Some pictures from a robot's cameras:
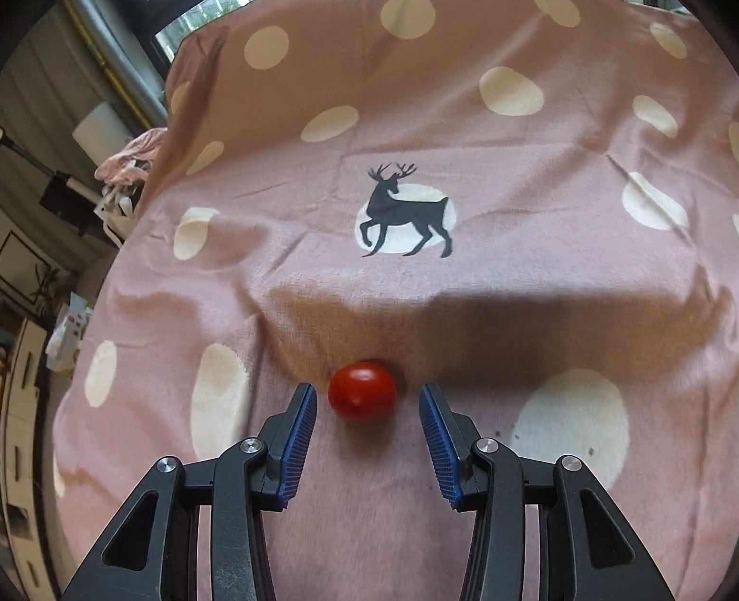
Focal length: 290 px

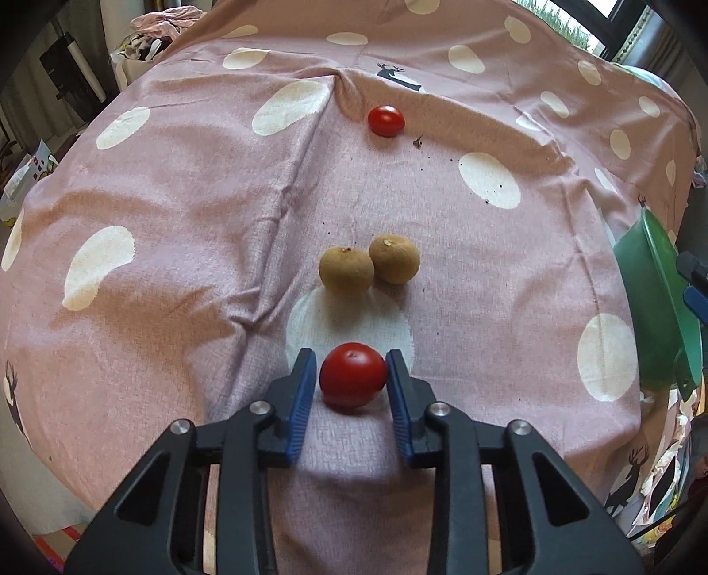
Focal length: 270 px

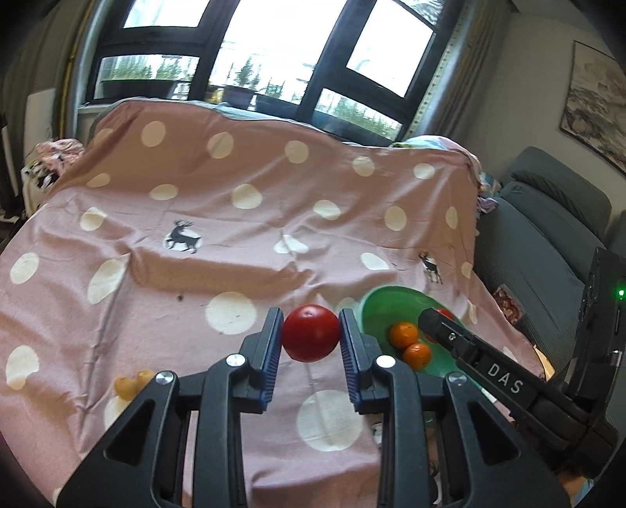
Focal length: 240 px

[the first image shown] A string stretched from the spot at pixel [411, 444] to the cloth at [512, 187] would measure 175 mm.
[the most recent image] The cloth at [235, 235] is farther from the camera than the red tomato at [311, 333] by 318 mm.
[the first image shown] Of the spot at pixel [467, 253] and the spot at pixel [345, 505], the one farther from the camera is the spot at pixel [467, 253].
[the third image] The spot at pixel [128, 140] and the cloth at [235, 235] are 406 mm apart.
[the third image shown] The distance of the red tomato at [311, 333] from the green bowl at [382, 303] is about 257 mm.
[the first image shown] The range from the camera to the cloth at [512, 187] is 178 mm.
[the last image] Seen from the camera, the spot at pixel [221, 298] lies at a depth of 307 mm.
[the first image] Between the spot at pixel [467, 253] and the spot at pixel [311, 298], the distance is 85 mm.
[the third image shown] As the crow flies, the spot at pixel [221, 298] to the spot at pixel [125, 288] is 136 mm.
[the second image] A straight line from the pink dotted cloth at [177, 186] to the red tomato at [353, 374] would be 168 mm long.
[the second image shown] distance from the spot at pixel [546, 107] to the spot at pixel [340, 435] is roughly 551 mm
